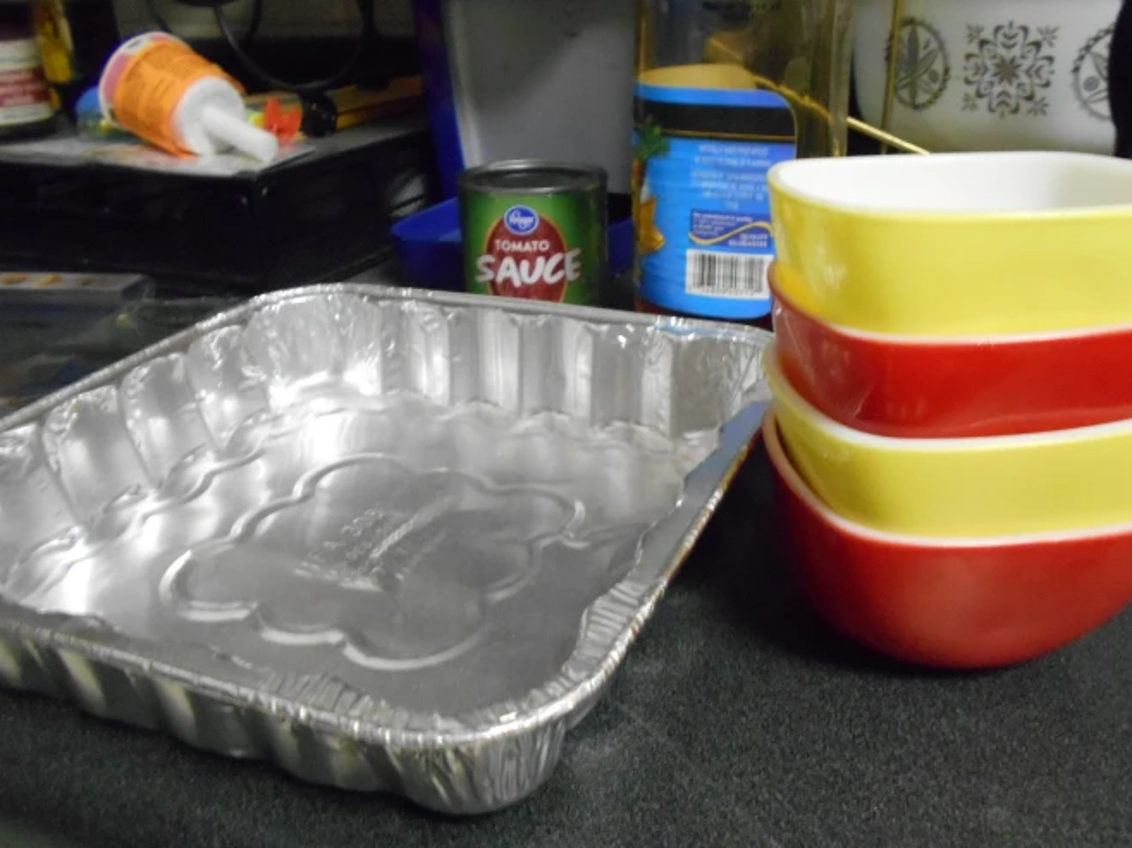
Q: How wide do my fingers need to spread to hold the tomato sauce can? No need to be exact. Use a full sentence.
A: The estimated width of the tomato sauce can is 78 mm.
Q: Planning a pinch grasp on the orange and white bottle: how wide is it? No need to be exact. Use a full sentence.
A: The width of the orange and white bottle is 52 mm.
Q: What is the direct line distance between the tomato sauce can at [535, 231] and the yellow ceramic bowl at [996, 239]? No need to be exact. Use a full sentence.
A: Going straight from the tomato sauce can at [535, 231] to the yellow ceramic bowl at [996, 239] covers 322 mm.
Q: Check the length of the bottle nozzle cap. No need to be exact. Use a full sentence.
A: Based on the photo, the length of the bottle nozzle cap is estimated at 45 mm.
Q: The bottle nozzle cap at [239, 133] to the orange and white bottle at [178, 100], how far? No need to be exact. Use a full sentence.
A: As the crow flies, the bottle nozzle cap at [239, 133] to the orange and white bottle at [178, 100] is 35 mm.
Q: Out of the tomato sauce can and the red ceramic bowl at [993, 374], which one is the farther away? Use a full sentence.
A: Depth comparison of the tomato sauce can and the red ceramic bowl at [993, 374]: the farther is the tomato sauce can.
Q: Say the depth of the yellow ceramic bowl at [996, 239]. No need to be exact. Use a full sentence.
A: The distance between the lens and the yellow ceramic bowl at [996, 239] is 371 mm.
